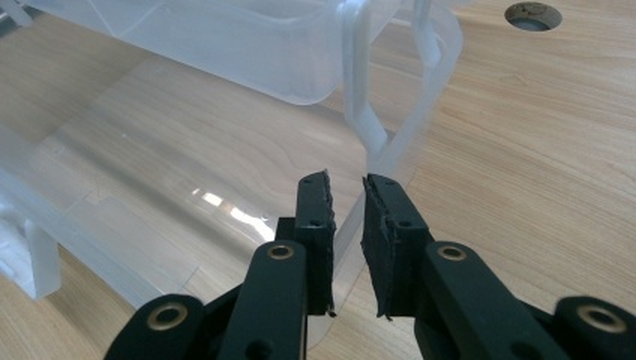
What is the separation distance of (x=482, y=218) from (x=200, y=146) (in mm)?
220

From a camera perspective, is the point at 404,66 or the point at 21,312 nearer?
the point at 21,312

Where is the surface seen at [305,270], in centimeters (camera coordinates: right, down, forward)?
(-0.2, 1.9, 6.7)

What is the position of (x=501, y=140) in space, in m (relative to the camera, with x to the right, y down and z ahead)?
(0.138, -0.030, 0.242)

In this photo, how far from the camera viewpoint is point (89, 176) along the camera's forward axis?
10.59 inches

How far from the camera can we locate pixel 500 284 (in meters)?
0.060

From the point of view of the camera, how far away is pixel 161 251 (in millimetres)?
224

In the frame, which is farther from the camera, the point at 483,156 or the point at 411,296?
the point at 483,156

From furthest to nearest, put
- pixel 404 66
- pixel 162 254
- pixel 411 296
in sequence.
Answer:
pixel 404 66
pixel 162 254
pixel 411 296

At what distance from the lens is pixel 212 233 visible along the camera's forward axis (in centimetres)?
22.7

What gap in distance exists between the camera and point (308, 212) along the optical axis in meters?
0.084

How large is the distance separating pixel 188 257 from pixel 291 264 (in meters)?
0.175

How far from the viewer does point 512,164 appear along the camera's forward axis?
23.0 centimetres

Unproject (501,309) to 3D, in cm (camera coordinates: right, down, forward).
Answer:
(3.1, 2.2, 5.4)

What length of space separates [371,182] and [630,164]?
0.737ft

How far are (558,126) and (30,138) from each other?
453mm

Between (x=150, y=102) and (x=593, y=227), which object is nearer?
(x=593, y=227)

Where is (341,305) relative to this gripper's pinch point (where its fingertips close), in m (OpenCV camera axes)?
(0.005, 0.067, 0.079)

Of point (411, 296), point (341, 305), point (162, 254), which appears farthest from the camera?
point (162, 254)

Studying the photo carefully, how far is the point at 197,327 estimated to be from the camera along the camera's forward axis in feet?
0.178

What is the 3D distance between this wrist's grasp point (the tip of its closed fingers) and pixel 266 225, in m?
0.123

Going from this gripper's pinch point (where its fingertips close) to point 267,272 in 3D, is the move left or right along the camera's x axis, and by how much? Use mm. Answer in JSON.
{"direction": "left", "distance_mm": 19}

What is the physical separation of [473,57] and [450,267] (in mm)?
287

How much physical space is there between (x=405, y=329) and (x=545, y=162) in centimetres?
15.4

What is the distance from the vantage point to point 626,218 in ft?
0.657

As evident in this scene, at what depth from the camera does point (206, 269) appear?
0.213 meters

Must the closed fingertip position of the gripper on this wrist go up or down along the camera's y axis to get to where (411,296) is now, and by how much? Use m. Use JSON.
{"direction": "down", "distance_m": 0.022}
